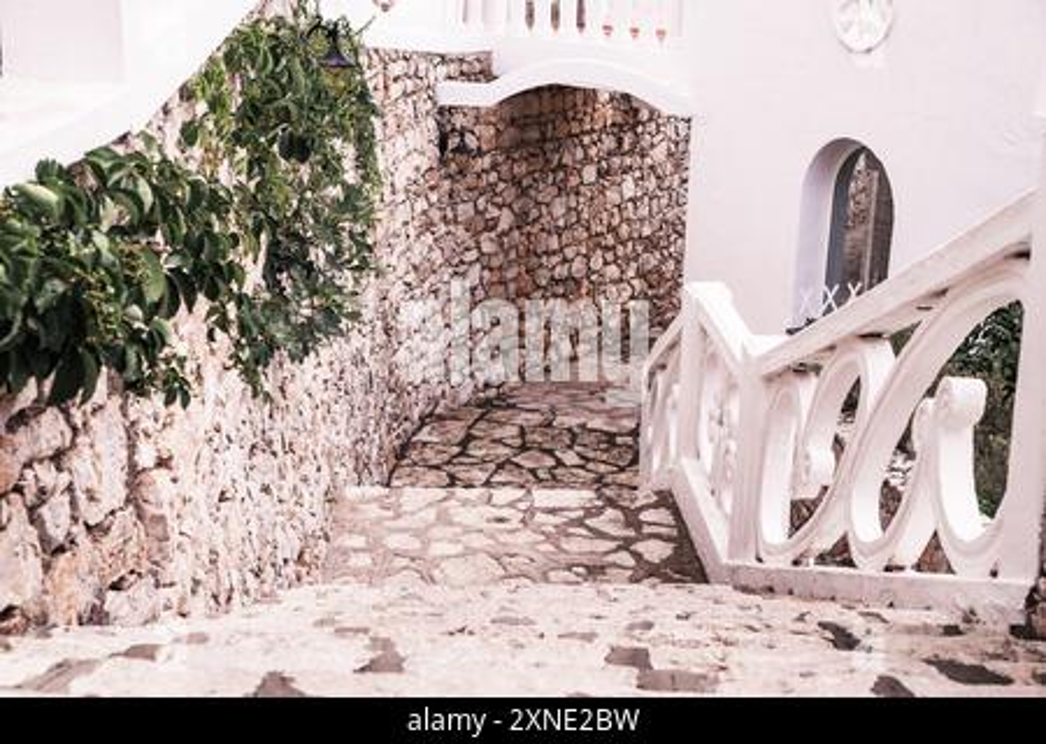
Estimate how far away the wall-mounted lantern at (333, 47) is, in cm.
559.4
